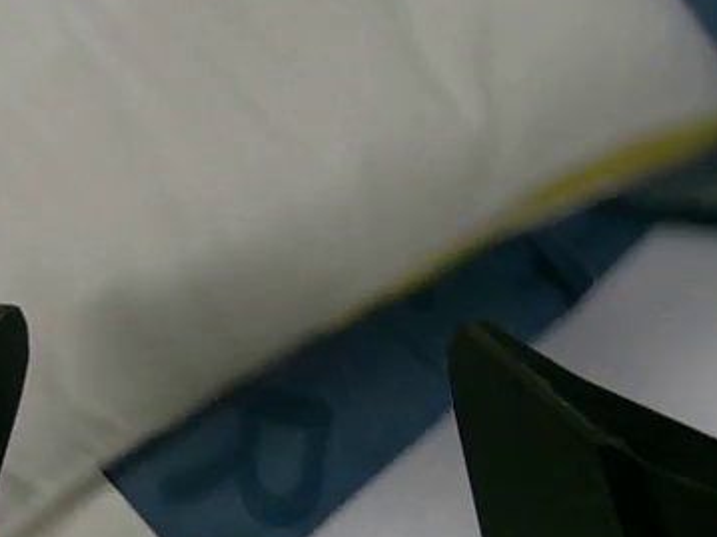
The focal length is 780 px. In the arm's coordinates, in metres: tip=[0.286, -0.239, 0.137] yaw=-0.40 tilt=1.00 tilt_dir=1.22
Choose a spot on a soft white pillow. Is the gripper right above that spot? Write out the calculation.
Soft white pillow: at (152, 52)
Spot straight below the gripper: (279, 330)
Error right in the picture ≈ -0.027 m
Error up in the picture ≈ 0.070 m
Picture right, in the arm's axes = (cos(yaw), sin(yaw)) = (cos(-0.40), sin(-0.40)) = (0.921, -0.389)
Picture up, in the arm's axes = (-sin(yaw), cos(yaw)) = (0.389, 0.921)
Move = error right × picture right + error up × picture up = -0.027 × (0.921, -0.389) + 0.070 × (0.389, 0.921) = (0.002, 0.075) m
New position = tip + move = (0.286, -0.239) + (0.002, 0.075) = (0.288, -0.164) m
Length of the move = √(0.002² + 0.075²) = 0.075 m
Lined up (within 0.02 m)? 0.075 ≥ 0.02, so no
